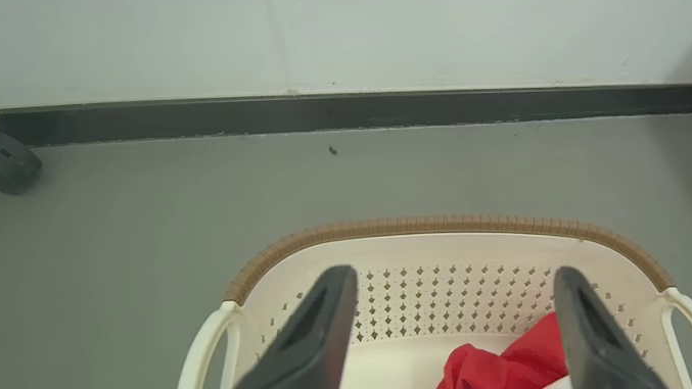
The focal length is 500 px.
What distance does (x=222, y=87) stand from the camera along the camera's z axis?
570mm

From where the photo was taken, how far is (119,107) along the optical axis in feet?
1.902

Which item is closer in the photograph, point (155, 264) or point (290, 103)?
point (155, 264)

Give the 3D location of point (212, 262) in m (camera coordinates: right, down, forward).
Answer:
(-0.125, 0.067, 0.500)

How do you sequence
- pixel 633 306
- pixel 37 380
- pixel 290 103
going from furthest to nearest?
pixel 290 103 > pixel 37 380 > pixel 633 306

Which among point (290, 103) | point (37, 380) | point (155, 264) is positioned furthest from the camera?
point (290, 103)

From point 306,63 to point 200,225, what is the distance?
0.198m

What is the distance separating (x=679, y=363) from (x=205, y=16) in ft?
1.629

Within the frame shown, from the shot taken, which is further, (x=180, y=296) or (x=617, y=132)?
(x=617, y=132)

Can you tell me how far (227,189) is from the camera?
559 mm

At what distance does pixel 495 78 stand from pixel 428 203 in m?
0.172

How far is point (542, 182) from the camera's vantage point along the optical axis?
1.789 feet

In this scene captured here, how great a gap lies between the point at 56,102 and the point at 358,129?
306 mm

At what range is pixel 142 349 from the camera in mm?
448

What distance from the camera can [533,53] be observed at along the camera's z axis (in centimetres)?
54.9

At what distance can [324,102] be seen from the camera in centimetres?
58.3

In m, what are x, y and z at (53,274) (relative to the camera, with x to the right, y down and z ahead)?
(-0.265, 0.076, 0.503)

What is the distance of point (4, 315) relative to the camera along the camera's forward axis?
1.567 ft

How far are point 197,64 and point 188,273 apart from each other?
20.9 cm

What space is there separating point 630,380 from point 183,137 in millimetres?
590

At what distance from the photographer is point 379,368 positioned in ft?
1.354

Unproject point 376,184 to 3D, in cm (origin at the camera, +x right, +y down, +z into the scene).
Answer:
(3.5, -1.1, 55.3)

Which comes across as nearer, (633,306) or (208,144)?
(633,306)
